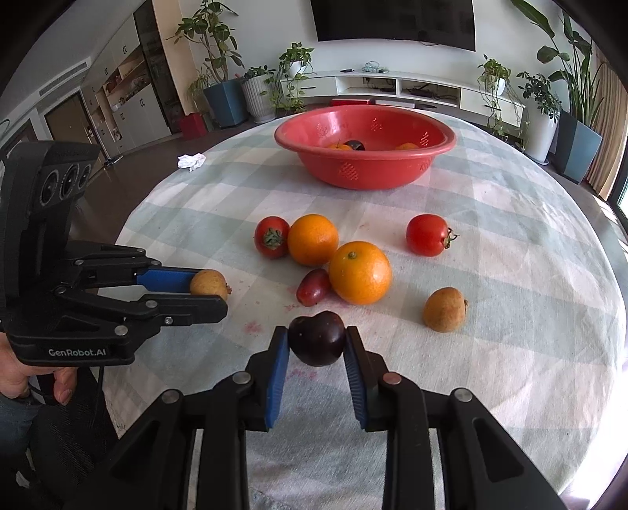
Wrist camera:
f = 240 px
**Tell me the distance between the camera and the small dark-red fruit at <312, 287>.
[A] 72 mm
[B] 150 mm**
[B] 150 mm

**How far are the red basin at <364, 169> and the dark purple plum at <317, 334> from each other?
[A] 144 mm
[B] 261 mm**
[A] 144 mm

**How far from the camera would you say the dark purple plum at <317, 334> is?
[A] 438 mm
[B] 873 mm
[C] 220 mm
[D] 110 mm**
[D] 110 mm

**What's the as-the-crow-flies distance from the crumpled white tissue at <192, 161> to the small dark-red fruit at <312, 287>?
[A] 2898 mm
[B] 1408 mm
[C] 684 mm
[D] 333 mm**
[D] 333 mm

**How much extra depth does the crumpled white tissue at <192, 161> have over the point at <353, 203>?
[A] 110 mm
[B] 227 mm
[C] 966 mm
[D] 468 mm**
[A] 110 mm

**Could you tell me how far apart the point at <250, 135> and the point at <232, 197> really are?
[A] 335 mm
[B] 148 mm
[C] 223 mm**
[C] 223 mm

